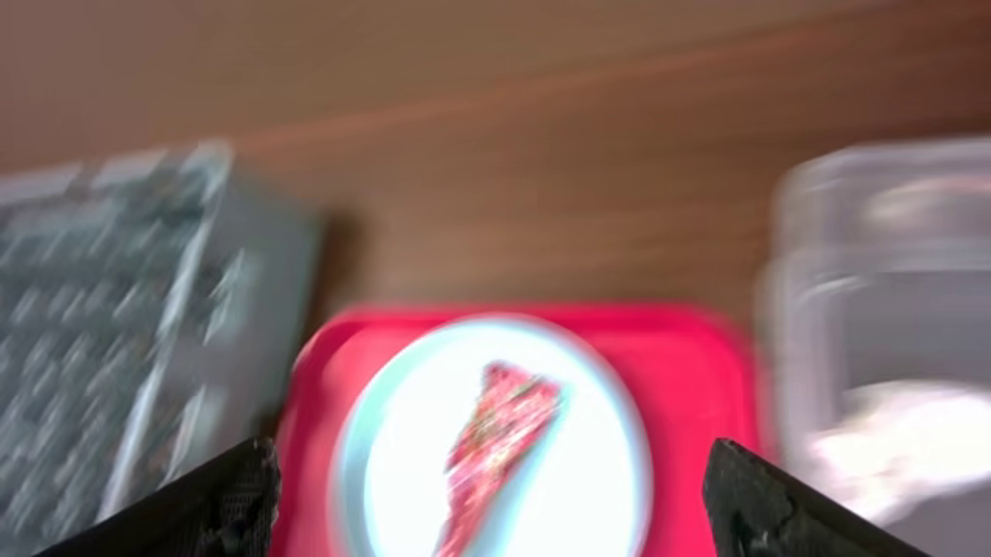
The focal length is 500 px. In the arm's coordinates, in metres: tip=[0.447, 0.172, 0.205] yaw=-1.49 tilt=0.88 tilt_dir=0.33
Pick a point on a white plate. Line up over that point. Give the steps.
White plate: pixel (573, 503)
Going straight down, the gripper lands at: (601, 483)
Error right in the image ≈ -0.016 m
Error up in the image ≈ -0.010 m
Image right, in the arm's axes = (cos(yaw), sin(yaw)) = (cos(-1.49), sin(-1.49)) = (0.081, -0.997)
Image up, in the arm's axes = (-sin(yaw), cos(yaw)) = (0.997, 0.081)
Move = error right × image right + error up × image up = -0.016 × (0.081, -0.997) + (-0.010) × (0.997, 0.081) = (-0.011, 0.015) m
Goal = tip + move = (0.447, 0.172) + (-0.011, 0.015) = (0.436, 0.187) m
Length of the move = √((-0.011)² + 0.015²) = 0.019 m
Lined up already (within 0.02 m)? 0.019 < 0.02, so yes
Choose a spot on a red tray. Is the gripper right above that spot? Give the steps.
Red tray: pixel (683, 365)
Going straight down, the gripper lands at: (601, 483)
Error right in the image ≈ 0.051 m
Error up in the image ≈ 0.063 m
Image right, in the arm's axes = (cos(yaw), sin(yaw)) = (cos(-1.49), sin(-1.49)) = (0.081, -0.997)
Image up, in the arm's axes = (-sin(yaw), cos(yaw)) = (0.997, 0.081)
Move = error right × image right + error up × image up = 0.051 × (0.081, -0.997) + 0.063 × (0.997, 0.081) = (0.067, -0.046) m
Goal = tip + move = (0.447, 0.172) + (0.067, -0.046) = (0.514, 0.126) m
Length of the move = √(0.067² + (-0.046)²) = 0.081 m
Lined up (within 0.02 m)? 0.081 ≥ 0.02, so no
